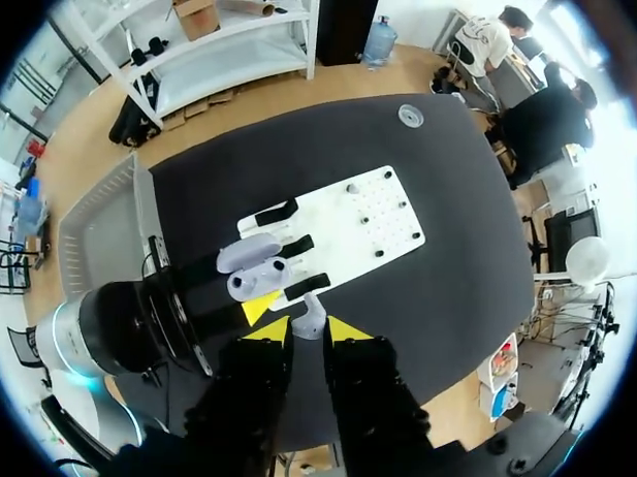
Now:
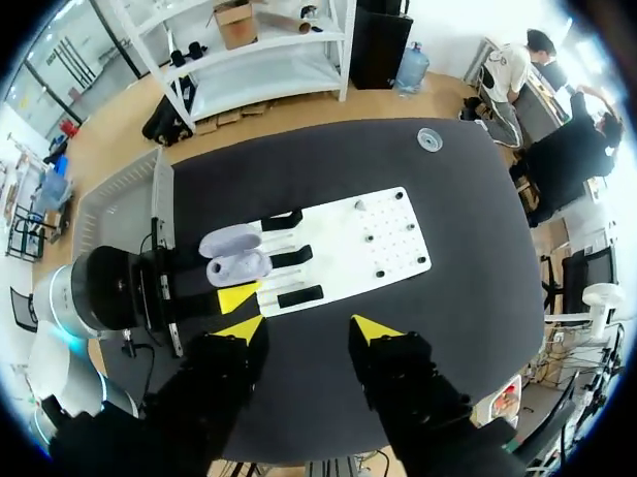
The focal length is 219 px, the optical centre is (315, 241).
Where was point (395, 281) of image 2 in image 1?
[394, 258]
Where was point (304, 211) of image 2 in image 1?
[297, 200]
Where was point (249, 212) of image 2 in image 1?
[239, 207]
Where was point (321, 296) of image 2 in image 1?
[328, 283]
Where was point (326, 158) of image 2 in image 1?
[311, 143]
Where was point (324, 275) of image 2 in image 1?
[326, 261]
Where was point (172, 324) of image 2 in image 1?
[196, 346]
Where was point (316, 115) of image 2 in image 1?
[285, 96]
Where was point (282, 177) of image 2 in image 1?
[268, 167]
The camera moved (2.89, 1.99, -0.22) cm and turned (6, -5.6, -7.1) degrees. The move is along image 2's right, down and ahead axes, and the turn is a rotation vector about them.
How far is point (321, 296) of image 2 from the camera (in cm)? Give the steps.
Same point in image 1: (328, 283)
Lens distortion: small
With the camera's turn undone = (328, 283) rotated by (-6, 5.6, 7.1) degrees = (343, 311)
Disparity in x = 343 - 321 = 22 px
Pixels from centre = 343 - 315 = 28 px
Depth = (focal length * move right - pixels from centre * move ahead) / disparity = (219 * 2.89 - 28 * (-0.22)) / 22 = (632.91 - (-6.16)) / 22 = 639.07 / 22 = 29.0 cm
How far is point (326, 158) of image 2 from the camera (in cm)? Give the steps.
Same point in image 1: (311, 143)
Lens distortion: too large to triangulate
Estimated depth ~ 40.0 cm
